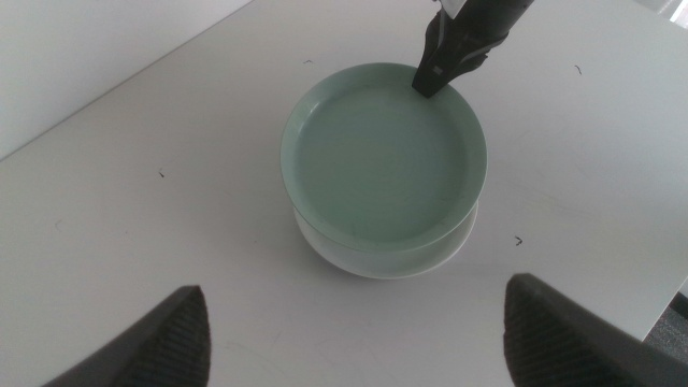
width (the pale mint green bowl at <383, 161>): 0.17 m
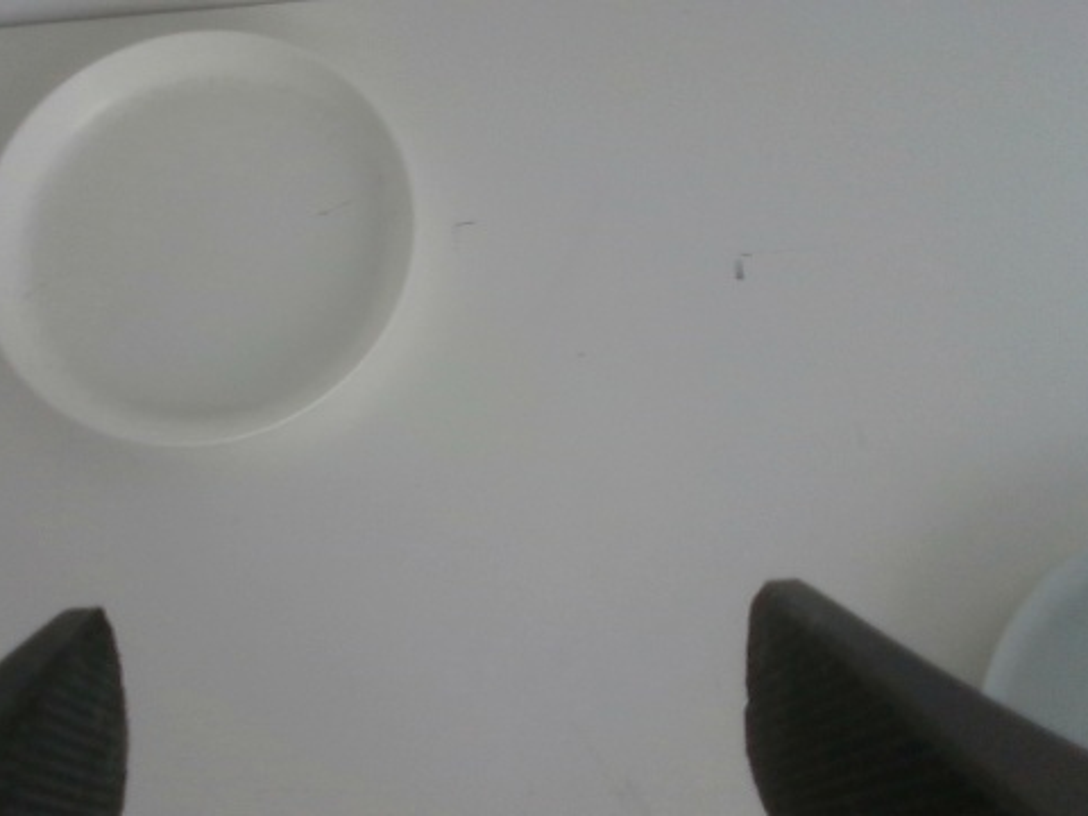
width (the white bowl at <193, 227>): 0.19 m
